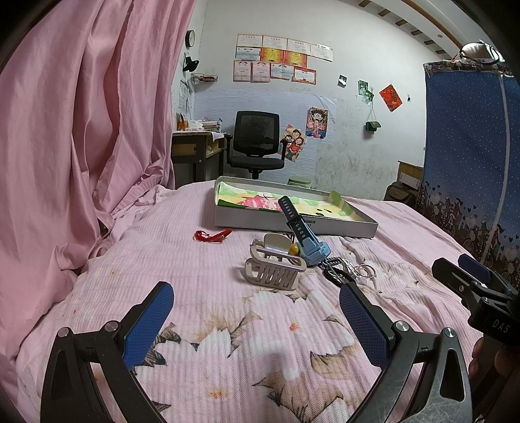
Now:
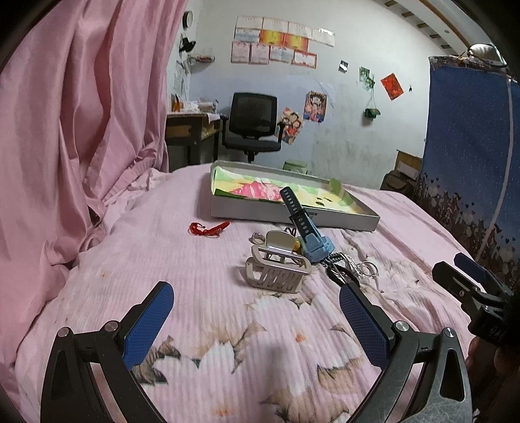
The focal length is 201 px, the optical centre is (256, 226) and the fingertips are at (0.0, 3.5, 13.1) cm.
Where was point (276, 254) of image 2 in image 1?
[274, 255]
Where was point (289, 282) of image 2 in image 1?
[285, 279]
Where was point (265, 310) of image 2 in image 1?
[262, 303]
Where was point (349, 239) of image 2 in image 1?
[347, 245]
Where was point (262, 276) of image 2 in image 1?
[259, 274]
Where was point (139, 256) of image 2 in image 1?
[146, 259]
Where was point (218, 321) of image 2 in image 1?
[217, 311]
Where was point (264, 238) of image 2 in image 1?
[263, 242]
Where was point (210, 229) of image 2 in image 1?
[213, 236]
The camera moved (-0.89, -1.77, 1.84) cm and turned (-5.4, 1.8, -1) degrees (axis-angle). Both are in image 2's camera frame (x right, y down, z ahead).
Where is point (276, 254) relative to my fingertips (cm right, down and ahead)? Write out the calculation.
Match in image 1: (274, 255)
Lens distortion: small
Without the rotation = (274, 255) rotated by (5.4, -1.8, 1) degrees = (267, 236)
Disparity in y = 236 − 254 = -18 px
Pixels from centre = 236 − 226 = 10 px
Depth = (focal length × move down − pixels from centre × move ahead) ÷ disparity = (201 × (-1.77) − 10 × 1.84) ÷ (-18) = (-355.77 − 18.4) ÷ (-18) = -374.17 ÷ (-18) = 20.8 cm
Right of the camera = (x − centre x) × depth ÷ focal length = (276 − 256) × 20.8 ÷ 201 = 2.1 cm
Down from the camera = (y − centre y) × depth ÷ focal length = (254 − 226) × 20.8 ÷ 201 = 2.9 cm
Offset = (right, down, depth) − fingertips = (2.1, 2.9, 20.8) − (0.0, 3.5, 13.1) = (2.1, -0.6, 7.7) cm
Is that point where the fingertips would close? no
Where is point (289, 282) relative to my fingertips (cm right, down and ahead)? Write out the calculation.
Match in image 1: (285, 279)
Lens distortion: small
Without the rotation = (285, 279) rotated by (5.4, -1.8, 1) degrees = (277, 259)
Disparity in y = 259 − 282 = -23 px
Pixels from centre = 259 − 226 = 33 px
Depth = (focal length × move down − pixels from centre × move ahead) ÷ disparity = (201 × (-1.77) − 33 × 1.84) ÷ (-23) = (-355.77 − 60.72) ÷ (-23) = -416.49 ÷ (-23) = 18.1 cm
Right of the camera ≈ 3.0 cm
Down from the camera ≈ 5.2 cm
Offset = (right, down, depth) − fingertips = (3.0, 5.2, 18.1) − (0.0, 3.5, 13.1) = (3.0, 1.7, 5.0) cm
Is that point where the fingertips would close? no
